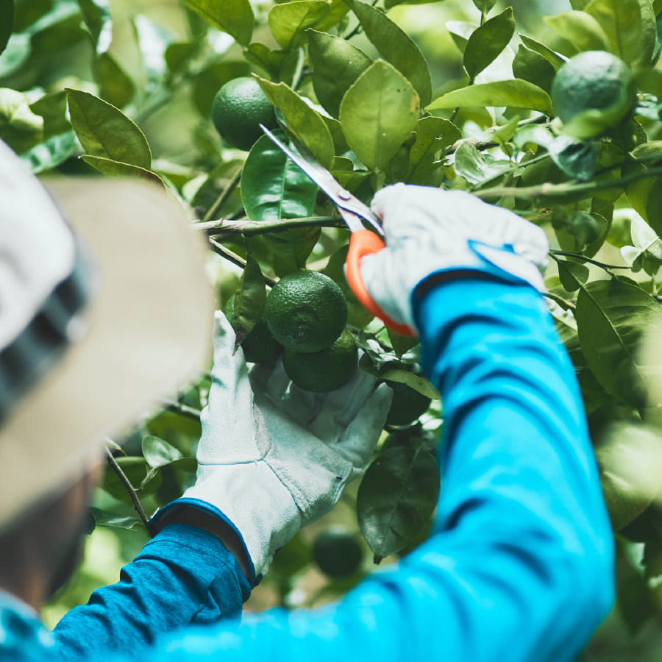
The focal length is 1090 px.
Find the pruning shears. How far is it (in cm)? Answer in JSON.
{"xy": [355, 226], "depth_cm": 79.8}
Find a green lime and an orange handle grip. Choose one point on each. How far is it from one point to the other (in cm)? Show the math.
Green lime: at (593, 90), depth ≈ 73.2 cm
Orange handle grip: at (356, 281), depth ≈ 75.6 cm
Offset in the image plane ≈ 20.3 cm
Depth offset = 75.6 − 73.2 = 2.4 cm
Straight-line distance = √(offset in the image plane² + depth offset²) = √(20.3² + 2.4²) = 20.4 cm
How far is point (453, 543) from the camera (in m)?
0.650
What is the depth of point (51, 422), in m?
0.627
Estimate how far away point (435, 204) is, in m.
0.752
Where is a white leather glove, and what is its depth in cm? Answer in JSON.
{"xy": [281, 446], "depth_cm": 97.3}
